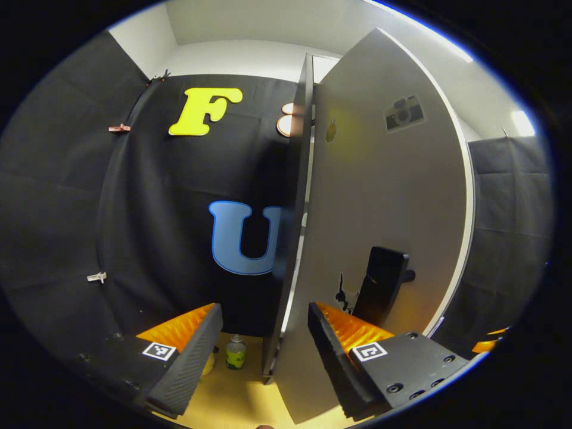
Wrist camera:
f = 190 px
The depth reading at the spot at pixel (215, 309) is 12.4 cm.
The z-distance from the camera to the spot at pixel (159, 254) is 60.2 cm.
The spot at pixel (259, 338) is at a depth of 67.0 cm.
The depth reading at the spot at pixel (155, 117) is 57.0 cm.
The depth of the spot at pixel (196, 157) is 63.6 cm.
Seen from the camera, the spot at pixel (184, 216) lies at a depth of 63.0 cm.
